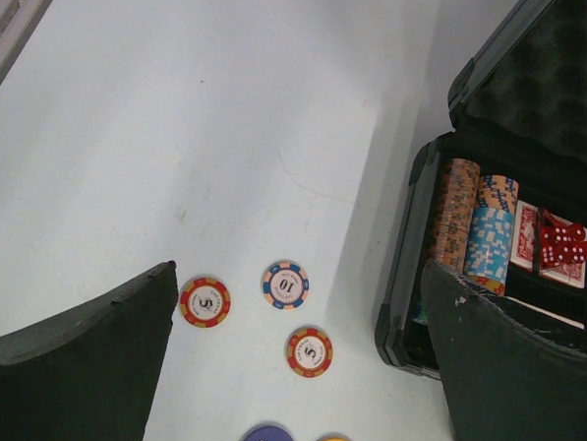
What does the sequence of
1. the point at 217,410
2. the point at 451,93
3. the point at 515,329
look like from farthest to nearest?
the point at 451,93 → the point at 217,410 → the point at 515,329

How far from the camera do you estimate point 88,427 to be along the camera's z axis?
3.46 inches

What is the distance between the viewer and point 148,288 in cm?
12.2

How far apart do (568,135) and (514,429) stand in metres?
0.387

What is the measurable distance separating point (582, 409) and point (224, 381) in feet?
1.005

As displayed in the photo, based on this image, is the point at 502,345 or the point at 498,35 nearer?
the point at 502,345

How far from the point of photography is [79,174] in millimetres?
344

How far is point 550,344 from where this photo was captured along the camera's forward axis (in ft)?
0.242

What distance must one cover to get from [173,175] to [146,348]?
0.857 feet

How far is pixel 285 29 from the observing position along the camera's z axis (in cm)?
42.4

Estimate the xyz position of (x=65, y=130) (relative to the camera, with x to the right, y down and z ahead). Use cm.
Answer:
(-18.8, -7.4, 34.9)

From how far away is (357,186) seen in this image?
0.404m

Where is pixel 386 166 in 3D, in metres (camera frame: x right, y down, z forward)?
(0.093, -0.053, 0.418)

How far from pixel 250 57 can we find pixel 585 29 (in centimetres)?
27.8

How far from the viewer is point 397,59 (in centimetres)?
45.1

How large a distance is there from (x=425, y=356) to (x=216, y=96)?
28.9 centimetres

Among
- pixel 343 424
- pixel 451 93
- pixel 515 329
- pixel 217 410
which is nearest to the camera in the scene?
pixel 515 329

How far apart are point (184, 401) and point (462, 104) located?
1.107 feet

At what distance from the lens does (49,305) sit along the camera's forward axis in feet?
1.041

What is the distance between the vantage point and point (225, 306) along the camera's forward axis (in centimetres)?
34.8

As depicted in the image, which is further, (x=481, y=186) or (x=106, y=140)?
(x=481, y=186)

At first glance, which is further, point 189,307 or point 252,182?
point 252,182

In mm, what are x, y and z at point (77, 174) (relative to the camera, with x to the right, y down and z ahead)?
(-175, -37, 343)
